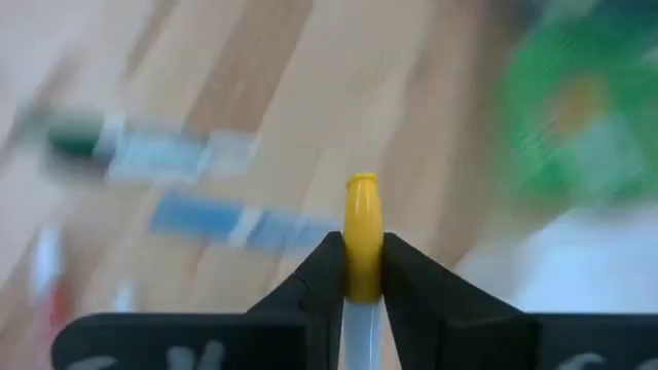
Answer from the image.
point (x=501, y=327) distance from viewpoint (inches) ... 1.7
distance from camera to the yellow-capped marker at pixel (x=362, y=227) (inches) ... 3.8
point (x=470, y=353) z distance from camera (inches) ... 2.0
